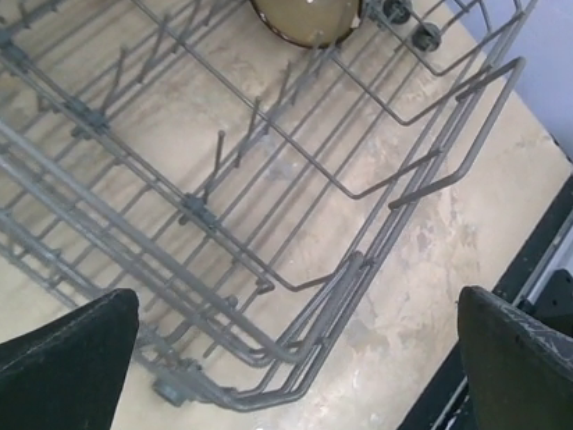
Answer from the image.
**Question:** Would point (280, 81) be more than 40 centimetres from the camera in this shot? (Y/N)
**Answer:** Y

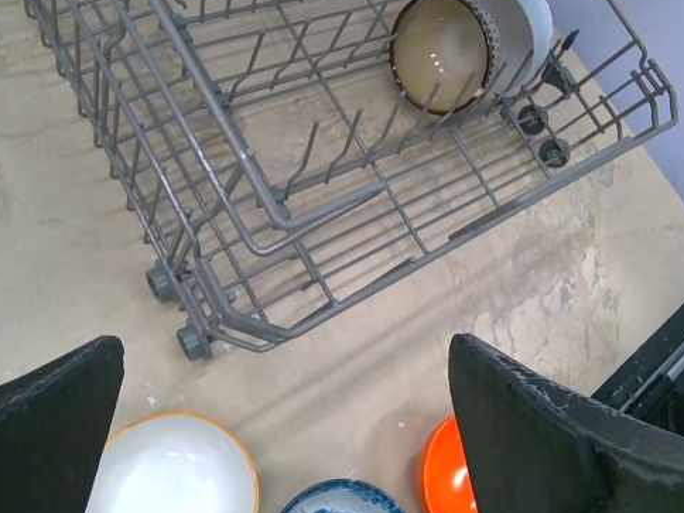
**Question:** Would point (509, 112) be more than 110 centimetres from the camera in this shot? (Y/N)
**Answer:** N

